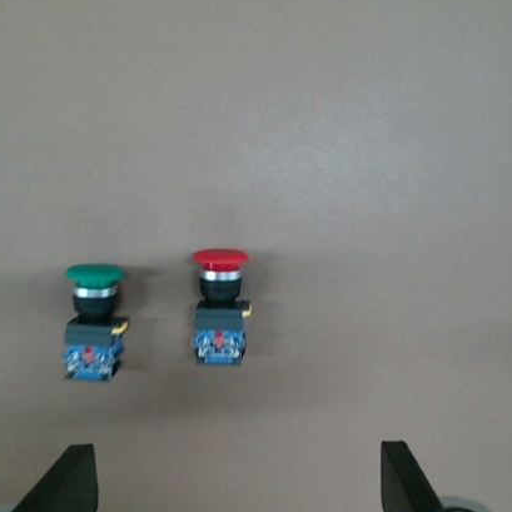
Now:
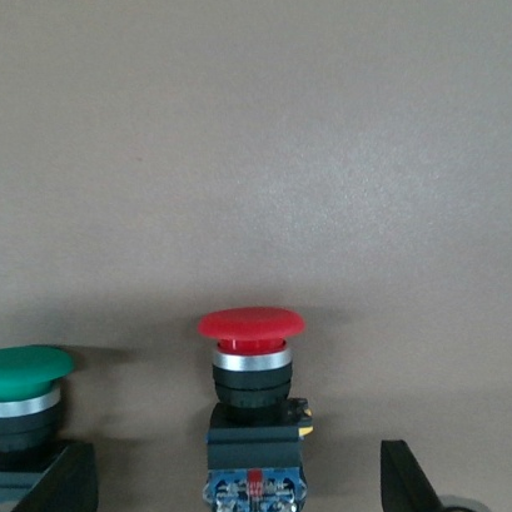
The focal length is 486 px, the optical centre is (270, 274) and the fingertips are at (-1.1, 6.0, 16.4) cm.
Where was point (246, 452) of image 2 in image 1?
[214, 321]
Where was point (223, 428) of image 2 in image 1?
[203, 309]
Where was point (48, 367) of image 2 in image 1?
[112, 273]
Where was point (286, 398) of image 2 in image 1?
[237, 296]
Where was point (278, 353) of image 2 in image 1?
[234, 272]
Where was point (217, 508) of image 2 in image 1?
[198, 351]
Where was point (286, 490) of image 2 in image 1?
[234, 342]
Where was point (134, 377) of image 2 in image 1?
[156, 283]
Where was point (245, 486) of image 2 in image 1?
[213, 339]
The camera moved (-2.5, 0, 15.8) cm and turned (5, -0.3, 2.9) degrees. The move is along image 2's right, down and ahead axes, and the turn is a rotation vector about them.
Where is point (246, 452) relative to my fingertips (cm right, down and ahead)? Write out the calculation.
Match in image 1: (214, 321)
Lens distortion: small
Corrected for the turn = (214, 321) rotated by (-5, 0.3, -2.9) degrees = (219, 367)
Parallax in y = 367 - 452 = -85 px
Pixels from centre = 367 - 274 = 93 px
Depth = (focal length · move down - pixels from centre · move ahead) / parallax = (486 · 0 - 93 · 15.8) / (-85) = (0 - 1469.4) / (-85) = -1469.4 / (-85) = 17.3 cm
Right of the camera = (x - centre x) · depth / focal length = (246 - 270) · 17.3 / 486 = -0.9 cm
Down from the camera = (y - centre y) · depth / focal length = (452 - 274) · 17.3 / 486 = 6.3 cm
Offset = (right, down, depth) - fingertips = (-0.9, 6.3, 17.3) - (-1.1, 6.0, 16.4) = (0.2, 0.3, 0.9) cm
If I closed now, would that point be between the fingertips? maybe
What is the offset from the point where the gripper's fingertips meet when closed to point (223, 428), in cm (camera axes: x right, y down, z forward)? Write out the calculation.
Match in image 1: (203, 309)
Lens distortion: small
Corrected for the turn = (203, 309) rotated by (-5, 0.3, -2.9) degrees = (208, 355)
Parallax in y = 355 - 428 = -73 px
Pixels from centre = 355 - 274 = 81 px
Depth = (focal length · move down - pixels from centre · move ahead) / parallax = (486 · 0 - 81 · 15.8) / (-73) = (0 - 1279.8) / (-73) = -1279.8 / (-73) = 17.5 cm
Right of the camera = (x - centre x) · depth / focal length = (223 - 270) · 17.5 / 486 = -1.7 cm
Down from the camera = (y - centre y) · depth / focal length = (428 - 274) · 17.5 / 486 = 5.5 cm
Offset = (right, down, depth) - fingertips = (-1.7, 5.5, 17.5) - (-1.1, 6.0, 16.4) = (-0.6, -0.5, 1.1) cm
If I closed now, would that point be between the fingertips? maybe
